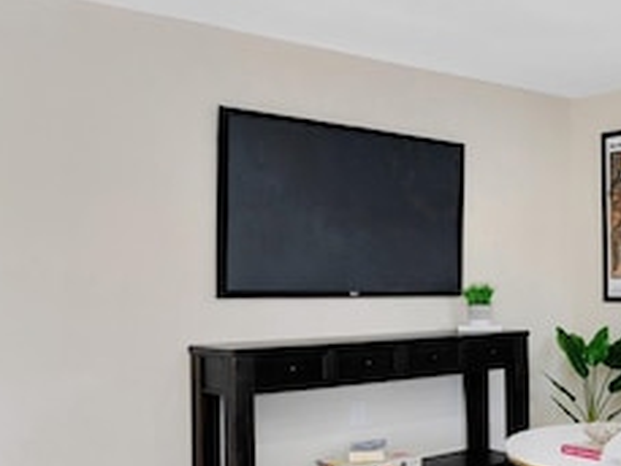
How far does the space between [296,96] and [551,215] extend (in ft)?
6.42

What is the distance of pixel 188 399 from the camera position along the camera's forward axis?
3.87 m

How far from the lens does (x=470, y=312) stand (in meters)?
4.72

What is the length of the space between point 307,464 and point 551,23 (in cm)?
239

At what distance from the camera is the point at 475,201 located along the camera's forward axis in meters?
4.93

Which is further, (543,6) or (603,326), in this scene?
(603,326)

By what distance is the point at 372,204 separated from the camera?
4442 millimetres

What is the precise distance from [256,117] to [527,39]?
4.49 feet

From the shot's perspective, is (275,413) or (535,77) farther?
(535,77)

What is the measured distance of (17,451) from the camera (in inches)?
137

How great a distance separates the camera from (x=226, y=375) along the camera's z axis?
362cm

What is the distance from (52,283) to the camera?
3579mm

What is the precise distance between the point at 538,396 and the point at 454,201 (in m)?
1.39

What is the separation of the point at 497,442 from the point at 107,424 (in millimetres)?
2308

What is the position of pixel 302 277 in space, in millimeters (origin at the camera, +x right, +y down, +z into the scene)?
(-21, 221, 4202)

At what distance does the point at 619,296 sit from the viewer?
5025 mm

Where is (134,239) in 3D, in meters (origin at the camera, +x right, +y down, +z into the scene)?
(-0.73, 0.03, 3.79)

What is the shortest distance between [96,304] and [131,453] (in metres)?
0.65

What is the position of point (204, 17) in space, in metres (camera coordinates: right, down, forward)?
(-0.44, -0.95, 3.93)

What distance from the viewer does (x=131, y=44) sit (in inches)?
151
